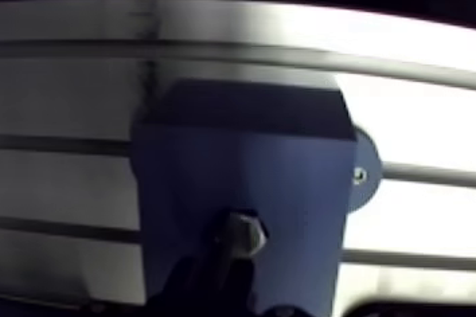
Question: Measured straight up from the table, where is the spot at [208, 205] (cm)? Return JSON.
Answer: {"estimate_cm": 7.0}

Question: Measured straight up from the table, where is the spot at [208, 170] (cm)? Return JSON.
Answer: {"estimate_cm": 7.0}

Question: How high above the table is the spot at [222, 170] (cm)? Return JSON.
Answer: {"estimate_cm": 7.0}

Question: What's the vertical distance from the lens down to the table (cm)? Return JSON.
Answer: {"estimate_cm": 22.8}

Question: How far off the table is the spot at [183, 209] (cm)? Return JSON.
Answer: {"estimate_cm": 7.0}

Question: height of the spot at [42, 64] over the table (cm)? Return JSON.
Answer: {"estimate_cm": 0.0}

